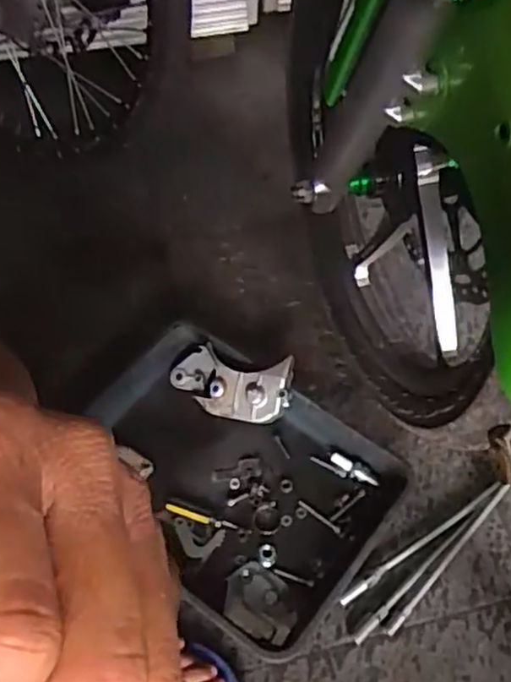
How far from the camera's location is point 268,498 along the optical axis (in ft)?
2.517

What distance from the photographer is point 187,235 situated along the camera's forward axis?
1.019 meters

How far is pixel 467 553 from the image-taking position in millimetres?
747

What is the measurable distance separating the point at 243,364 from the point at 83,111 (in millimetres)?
453

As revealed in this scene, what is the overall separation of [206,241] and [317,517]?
45.1cm

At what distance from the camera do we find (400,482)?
765 mm

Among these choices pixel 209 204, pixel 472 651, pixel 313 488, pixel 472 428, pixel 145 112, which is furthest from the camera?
pixel 209 204

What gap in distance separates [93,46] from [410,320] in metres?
0.565

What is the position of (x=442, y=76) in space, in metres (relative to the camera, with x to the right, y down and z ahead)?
(0.127, -0.180, 0.480)

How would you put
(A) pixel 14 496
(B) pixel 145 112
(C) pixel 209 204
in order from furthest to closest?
(C) pixel 209 204 > (B) pixel 145 112 > (A) pixel 14 496

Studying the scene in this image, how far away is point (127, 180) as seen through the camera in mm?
1028

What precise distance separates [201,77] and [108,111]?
0.987 ft

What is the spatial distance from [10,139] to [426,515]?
0.805 m

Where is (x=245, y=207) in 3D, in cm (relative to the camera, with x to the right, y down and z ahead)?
(-1.6, -20.5, 106.5)

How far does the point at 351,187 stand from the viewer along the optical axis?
26.79 inches

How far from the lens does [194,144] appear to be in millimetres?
1082

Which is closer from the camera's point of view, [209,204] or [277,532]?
[277,532]

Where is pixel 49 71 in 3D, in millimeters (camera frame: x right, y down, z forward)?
(-326, -423, 1089)

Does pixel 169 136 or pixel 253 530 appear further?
pixel 169 136

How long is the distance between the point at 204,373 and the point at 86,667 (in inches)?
28.28

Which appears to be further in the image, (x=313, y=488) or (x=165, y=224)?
(x=165, y=224)

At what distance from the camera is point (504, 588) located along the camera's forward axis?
0.726 metres

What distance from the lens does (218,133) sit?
3.649 feet
